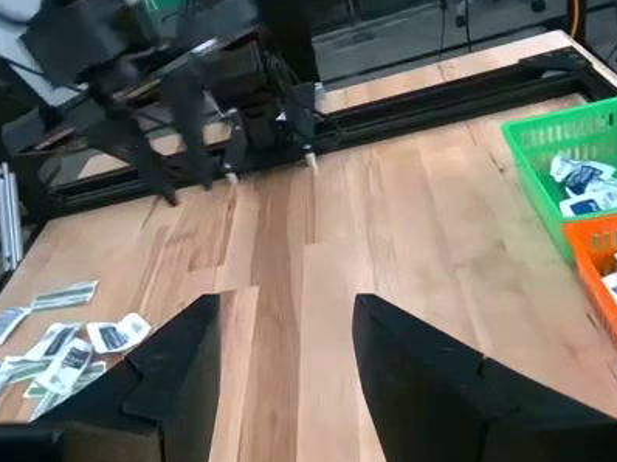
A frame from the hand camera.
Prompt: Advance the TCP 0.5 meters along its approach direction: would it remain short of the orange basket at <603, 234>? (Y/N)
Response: N

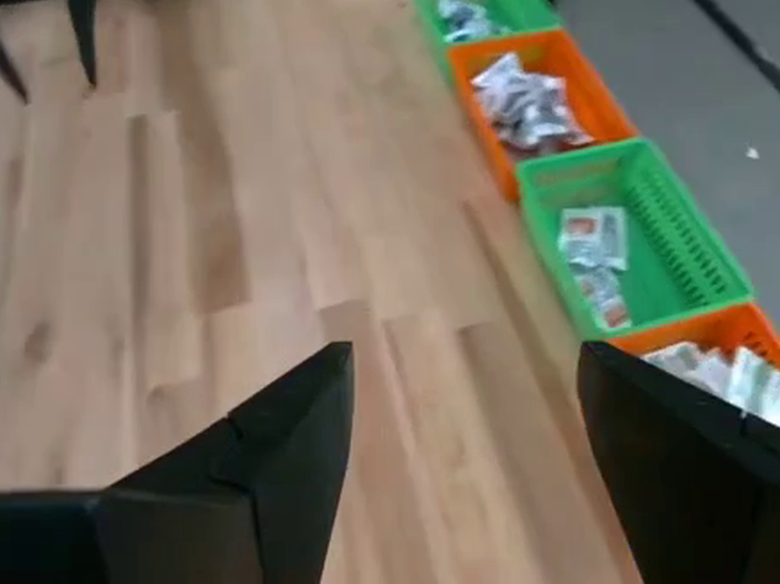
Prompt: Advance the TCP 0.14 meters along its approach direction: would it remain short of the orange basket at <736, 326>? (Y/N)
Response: Y

